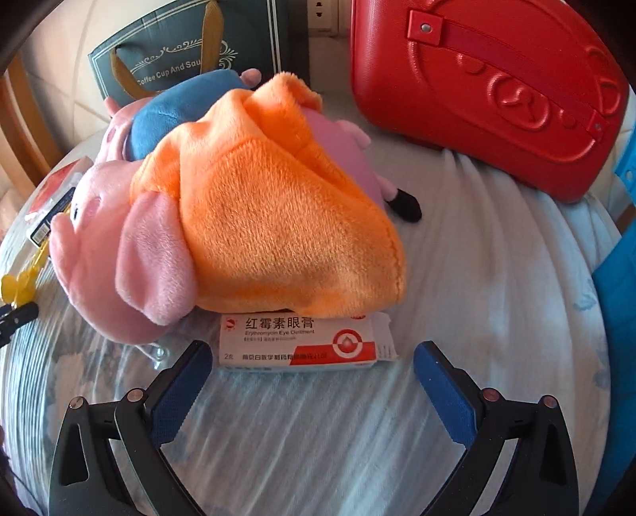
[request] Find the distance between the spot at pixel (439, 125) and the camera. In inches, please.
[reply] Roughly 6 in.
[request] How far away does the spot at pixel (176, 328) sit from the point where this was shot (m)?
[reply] Roughly 0.12 m from the viewpoint.
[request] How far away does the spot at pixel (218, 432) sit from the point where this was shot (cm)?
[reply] The depth is 9 cm.
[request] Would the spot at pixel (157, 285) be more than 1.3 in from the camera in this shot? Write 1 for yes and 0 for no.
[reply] 1
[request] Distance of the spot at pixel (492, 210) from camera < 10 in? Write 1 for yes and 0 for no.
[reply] 1
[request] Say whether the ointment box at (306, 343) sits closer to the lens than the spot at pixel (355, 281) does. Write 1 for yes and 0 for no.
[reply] 0
